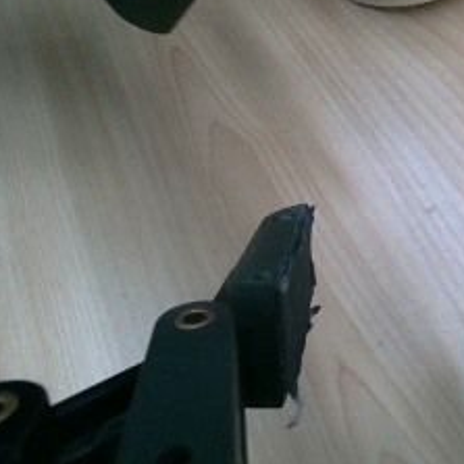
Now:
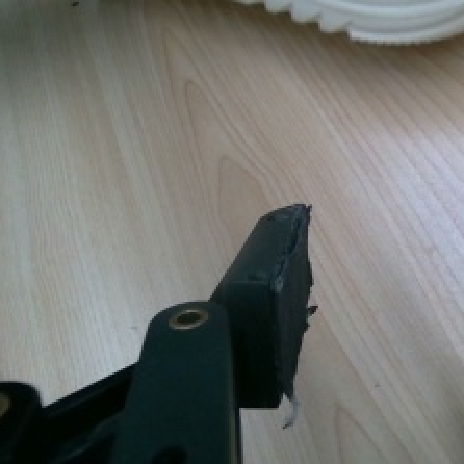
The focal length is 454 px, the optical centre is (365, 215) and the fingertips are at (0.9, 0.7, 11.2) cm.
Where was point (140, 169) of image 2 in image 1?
[126, 136]
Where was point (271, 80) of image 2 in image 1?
[261, 46]
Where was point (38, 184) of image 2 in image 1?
[15, 152]
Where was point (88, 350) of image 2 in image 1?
[74, 319]
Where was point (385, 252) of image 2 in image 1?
[384, 213]
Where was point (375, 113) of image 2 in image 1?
[370, 78]
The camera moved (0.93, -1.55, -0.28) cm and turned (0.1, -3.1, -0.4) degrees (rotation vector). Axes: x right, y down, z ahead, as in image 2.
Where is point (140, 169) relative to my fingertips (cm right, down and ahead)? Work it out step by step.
Same point in image 1: (126, 136)
Lens distortion: small
Without the rotation = (126, 136) rotated by (-0.1, 3.1, 0.4) degrees = (157, 137)
Shift in y = 137 − 169 = -32 px
Pixels from centre = 137 − 215 = -78 px
Depth = (focal length × move down − pixels from centre × move ahead) / shift = (454 × (-1.55) − (-78) × (-0.28)) / (-32) = (-703.7 − 21.84) / (-32) = -725.54 / (-32) = 22.7 cm
Right of the camera = (x − centre x) × depth / focal length = (140 − 365) × 22.7 / 454 = -11.2 cm
Down from the camera = (y − centre y) × depth / focal length = (169 − 215) × 22.7 / 454 = -2.3 cm
From the fingertips = (right, down, depth) − fingertips = (-11.2, -2.3, 22.7) − (0.9, 0.7, 11.2) = (-12.1, -3.0, 11.5) cm
Between the fingers? no
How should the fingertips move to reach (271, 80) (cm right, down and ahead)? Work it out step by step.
Same point in image 1: (261, 46)
Lens distortion: small
Without the rotation = (261, 46) rotated by (-0.1, 3.1, 0.4) degrees = (288, 48)
Shift in y = 48 − 80 = -32 px
Pixels from centre = 48 − 215 = -167 px
Depth = (focal length × move down − pixels from centre × move ahead) / shift = (454 × (-1.55) − (-167) × (-0.28)) / (-32) = (-703.7 − 46.76) / (-32) = -750.46 / (-32) = 23.5 cm
Right of the camera = (x − centre x) × depth / focal length = (271 − 365) × 23.5 / 454 = -4.9 cm
Down from the camera = (y − centre y) × depth / focal length = (80 − 215) × 23.5 / 454 = -7.0 cm
From the fingertips = (right, down, depth) − fingertips = (-4.9, -7.0, 23.5) − (0.9, 0.7, 11.2) = (-5.8, -7.7, 12.3) cm
Between the fingers? no
